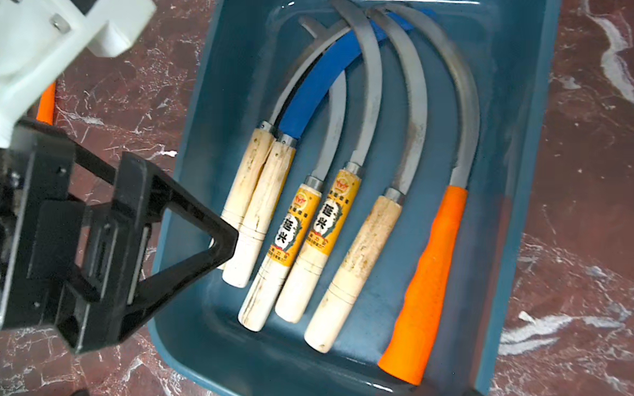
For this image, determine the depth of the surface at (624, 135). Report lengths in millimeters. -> 295 mm.
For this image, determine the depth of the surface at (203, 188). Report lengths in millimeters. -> 324 mm.
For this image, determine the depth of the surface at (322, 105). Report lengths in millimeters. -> 345 mm.
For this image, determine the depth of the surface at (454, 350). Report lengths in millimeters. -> 277 mm.
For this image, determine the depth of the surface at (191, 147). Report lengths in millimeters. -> 300 mm.
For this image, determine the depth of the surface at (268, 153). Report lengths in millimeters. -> 340 mm.
